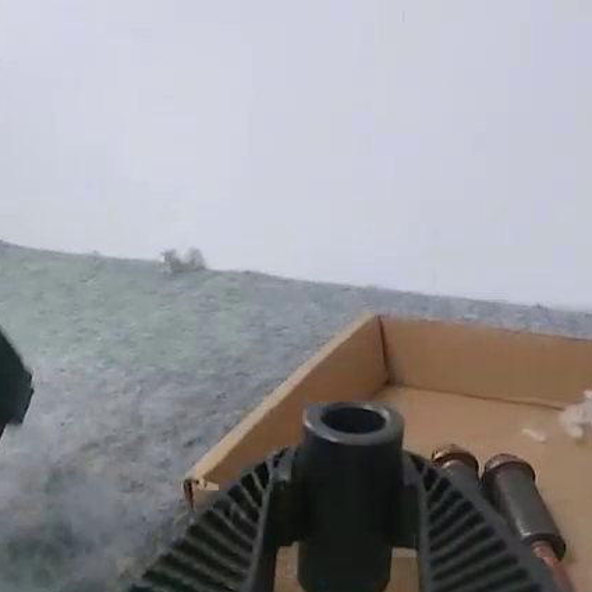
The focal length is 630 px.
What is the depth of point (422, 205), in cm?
41.4
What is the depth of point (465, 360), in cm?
29.3
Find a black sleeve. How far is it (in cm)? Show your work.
Position in the image: (344, 536)
Edges: (303, 502), (402, 504)
Apparent size = √((402 − 303)² + (504 − 502)²) = 99 px
Real size ≈ 1.8 cm
Distance = focal length × real size ÷ apparent size = 630 × 1.8 ÷ 99 = 11.5 cm
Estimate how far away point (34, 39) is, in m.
0.478
